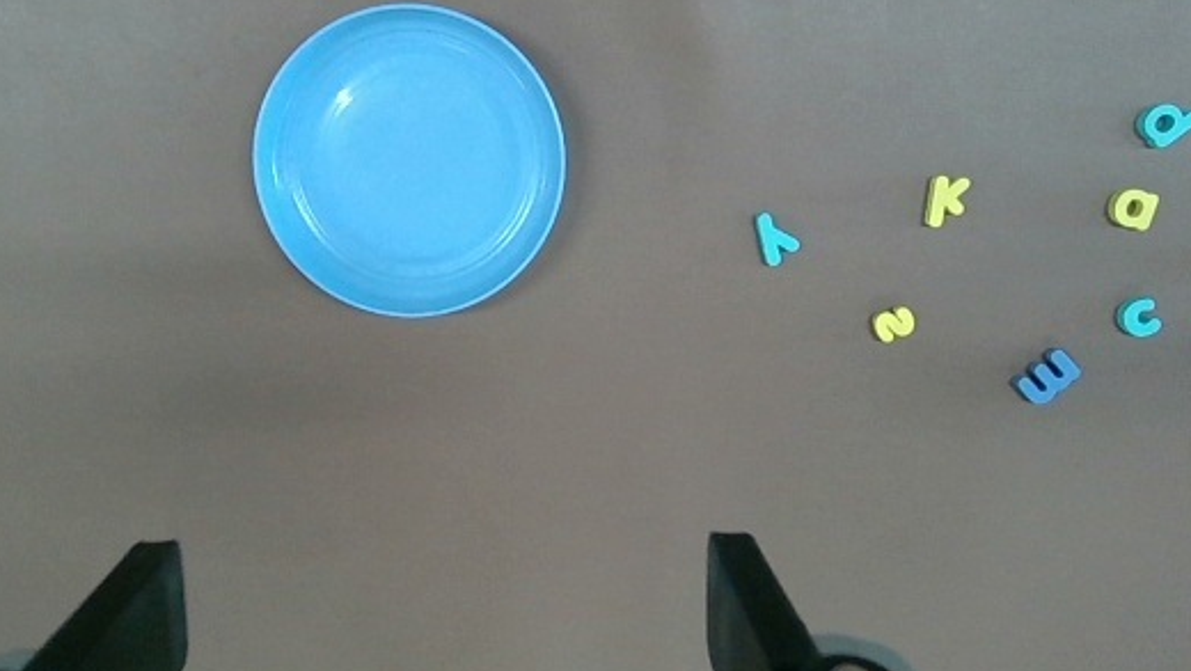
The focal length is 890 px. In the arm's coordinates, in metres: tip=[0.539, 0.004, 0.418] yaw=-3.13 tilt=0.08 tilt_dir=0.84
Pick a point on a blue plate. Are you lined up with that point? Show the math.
Blue plate: at (413, 156)
Spot straight below the gripper: (526, 219)
Error right in the image ≈ -0.074 m
Error up in the image ≈ 0.041 m
Image right, in the arm's axes = (cos(yaw), sin(yaw)) = (cos(-3.13), sin(-3.13)) = (-1.000, -0.012)
Image up, in the arm's axes = (-sin(yaw), cos(yaw)) = (0.012, -1.000)
Move = error right · image right + error up · image up = -0.074 · (-1.000, -0.012) + 0.041 · (0.012, -1.000) = (0.074, -0.040) m
Target = tip + move = (0.539, 0.004) + (0.074, -0.040) = (0.613, -0.036) m
Distance to move = √(0.074² + (-0.040)²) = 0.084 m
Lined up (within 0.02 m)? 0.084 ≥ 0.02, so no
